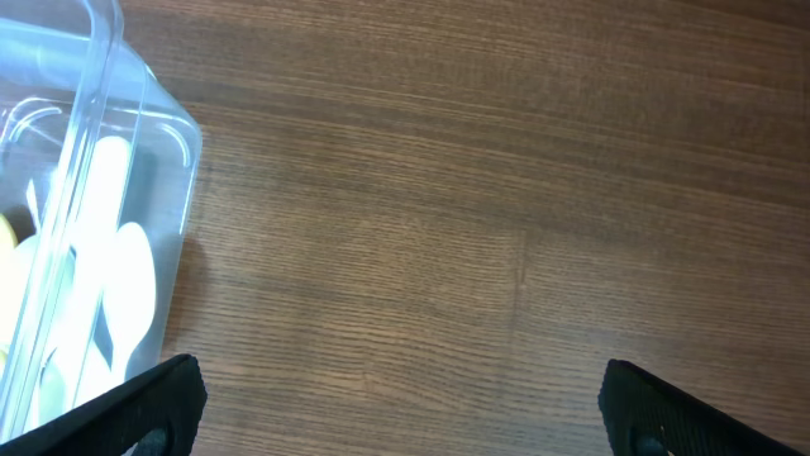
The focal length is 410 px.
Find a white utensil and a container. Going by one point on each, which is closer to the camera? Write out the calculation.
White utensil: at (130, 279), depth ≈ 19.8 cm
Container: at (124, 134), depth ≈ 22.6 cm
Comparison: 19.8 < 22.6
Answer: white utensil
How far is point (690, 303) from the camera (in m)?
0.232
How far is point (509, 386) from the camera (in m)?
0.221
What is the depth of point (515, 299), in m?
0.228
